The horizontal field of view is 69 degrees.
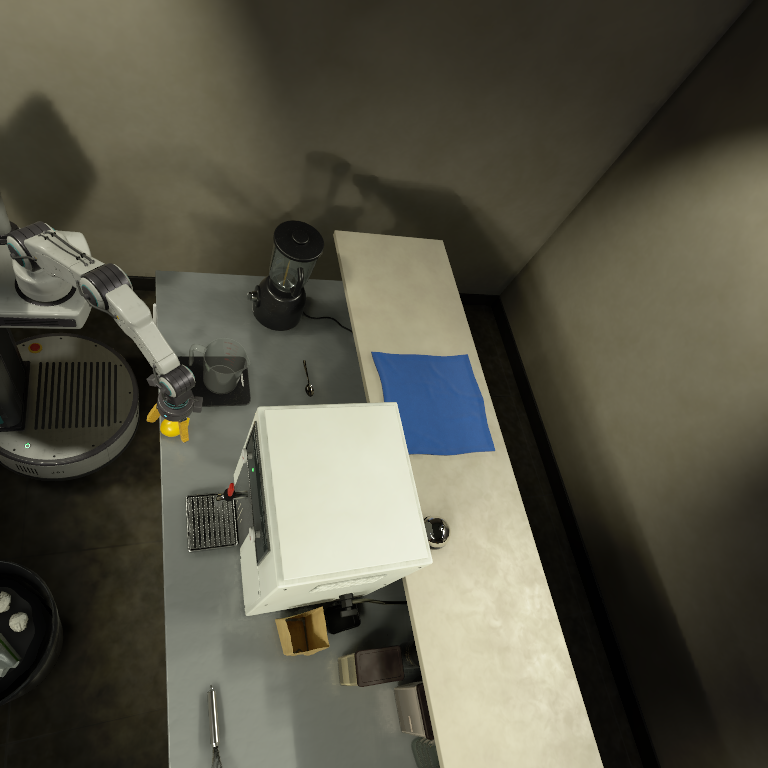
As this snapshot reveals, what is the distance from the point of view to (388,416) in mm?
1293

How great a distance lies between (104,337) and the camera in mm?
2572

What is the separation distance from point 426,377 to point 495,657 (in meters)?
0.760

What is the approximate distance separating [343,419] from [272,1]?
1.340 meters

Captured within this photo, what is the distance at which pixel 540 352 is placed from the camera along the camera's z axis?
3119 mm

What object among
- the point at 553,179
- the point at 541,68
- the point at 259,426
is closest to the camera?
the point at 259,426

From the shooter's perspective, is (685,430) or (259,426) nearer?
(259,426)

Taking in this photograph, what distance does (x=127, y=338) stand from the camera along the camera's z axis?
260.8 cm

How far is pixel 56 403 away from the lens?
6.966 feet

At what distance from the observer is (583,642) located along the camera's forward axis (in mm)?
2681

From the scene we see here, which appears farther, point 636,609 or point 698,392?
point 636,609

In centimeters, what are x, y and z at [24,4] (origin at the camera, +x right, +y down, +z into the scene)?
(-101.4, -107.1, 156.9)

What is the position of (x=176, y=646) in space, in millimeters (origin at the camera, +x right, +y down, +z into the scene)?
(-503, 636, 1347)

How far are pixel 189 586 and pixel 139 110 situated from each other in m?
1.582

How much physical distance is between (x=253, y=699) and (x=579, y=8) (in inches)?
92.08

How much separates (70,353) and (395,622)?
1.658 metres

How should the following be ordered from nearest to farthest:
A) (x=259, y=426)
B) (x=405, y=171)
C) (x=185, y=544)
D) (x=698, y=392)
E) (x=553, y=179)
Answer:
(x=259, y=426)
(x=185, y=544)
(x=698, y=392)
(x=405, y=171)
(x=553, y=179)

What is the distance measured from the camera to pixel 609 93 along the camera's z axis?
2245 millimetres

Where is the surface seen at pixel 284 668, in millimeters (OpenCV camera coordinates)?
(-251, 719, 1405)

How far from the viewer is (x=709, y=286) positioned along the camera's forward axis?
7.135 ft

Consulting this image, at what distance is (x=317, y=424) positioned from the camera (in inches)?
48.09

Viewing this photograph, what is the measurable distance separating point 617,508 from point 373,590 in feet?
5.336
